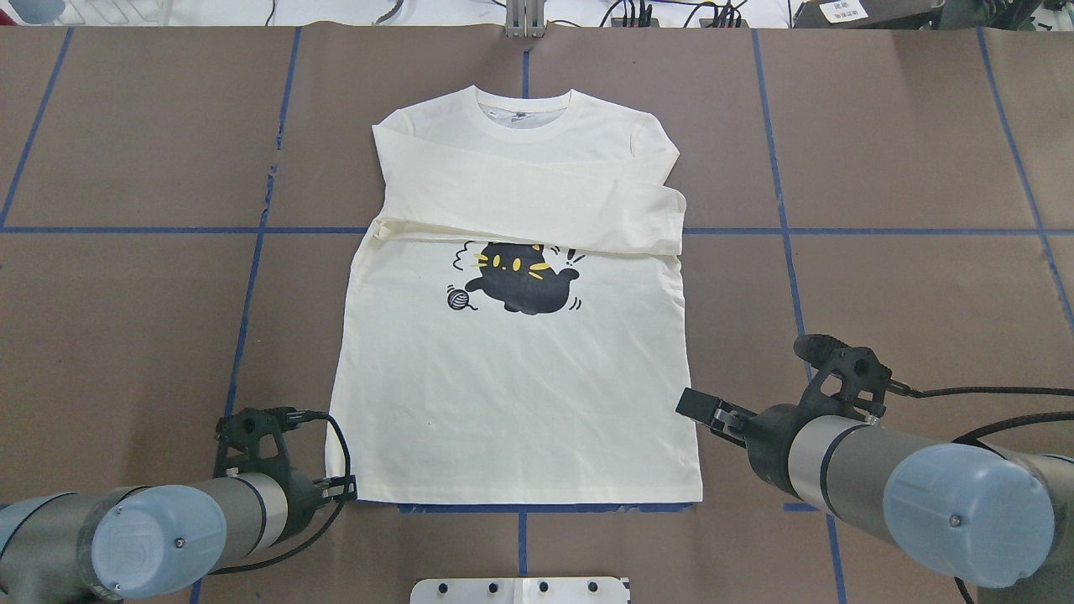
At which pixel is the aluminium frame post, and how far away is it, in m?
(524, 18), 0.991 m
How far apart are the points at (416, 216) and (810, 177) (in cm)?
62.5
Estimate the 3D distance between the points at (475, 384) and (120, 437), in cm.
47.7
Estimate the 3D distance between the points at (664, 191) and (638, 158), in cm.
7.7
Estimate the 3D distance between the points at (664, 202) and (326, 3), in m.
0.829
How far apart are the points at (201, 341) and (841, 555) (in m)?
0.900
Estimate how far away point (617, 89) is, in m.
0.993
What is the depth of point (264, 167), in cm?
93.4
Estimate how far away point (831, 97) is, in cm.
98.9
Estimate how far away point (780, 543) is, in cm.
74.4
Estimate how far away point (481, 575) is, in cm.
72.5
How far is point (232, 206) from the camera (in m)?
0.906
